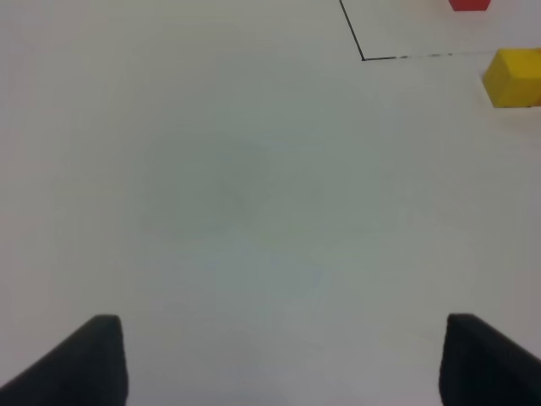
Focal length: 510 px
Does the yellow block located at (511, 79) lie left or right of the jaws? right
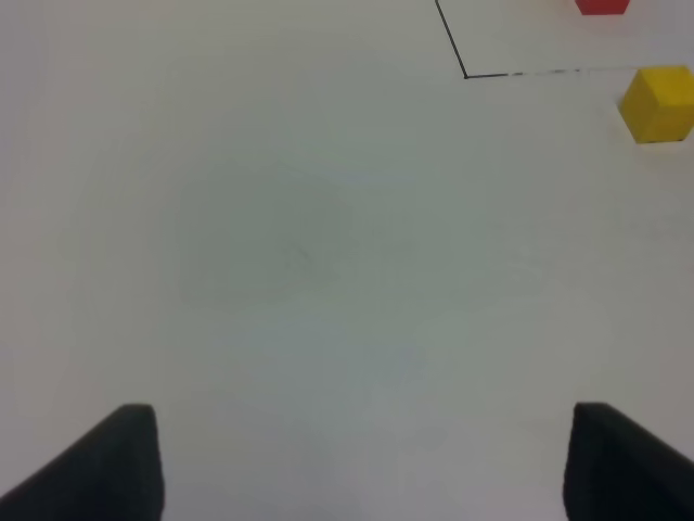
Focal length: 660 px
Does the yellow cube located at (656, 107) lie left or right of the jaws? right
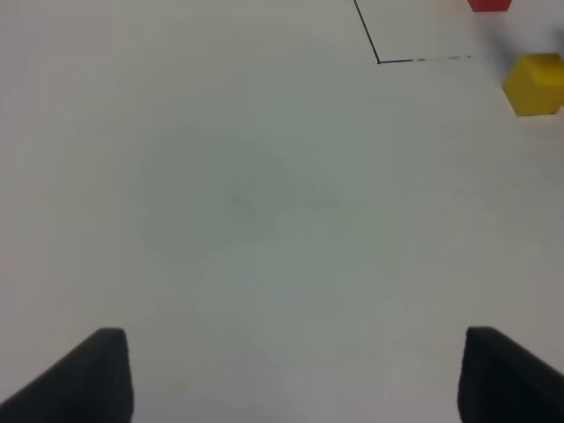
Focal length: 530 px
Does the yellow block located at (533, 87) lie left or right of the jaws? right
